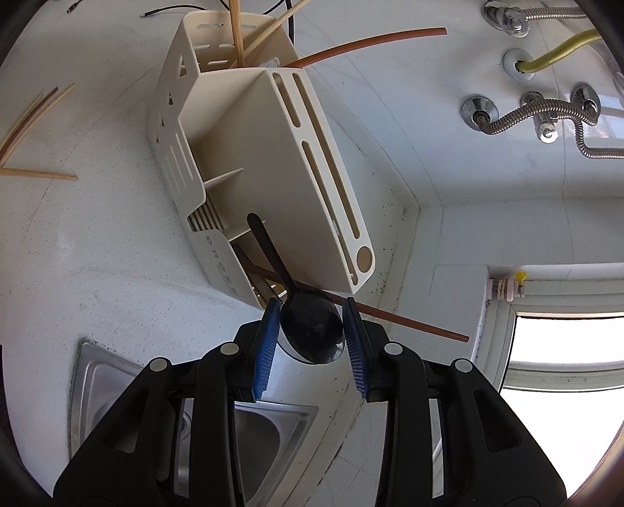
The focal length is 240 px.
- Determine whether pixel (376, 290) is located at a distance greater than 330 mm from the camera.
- Yes
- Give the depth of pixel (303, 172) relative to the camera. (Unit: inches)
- 5.4 in
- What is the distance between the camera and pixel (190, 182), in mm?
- 153 mm
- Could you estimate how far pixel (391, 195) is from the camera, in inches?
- 20.2 in
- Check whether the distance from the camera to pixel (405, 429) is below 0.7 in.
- No
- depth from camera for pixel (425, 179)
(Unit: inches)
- 17.7 in
